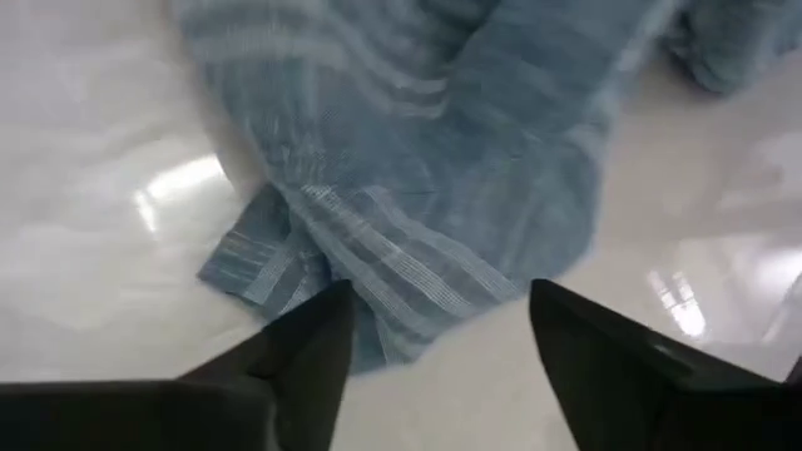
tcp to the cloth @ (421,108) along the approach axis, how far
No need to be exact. The cloth @ (421,108): 6 inches.
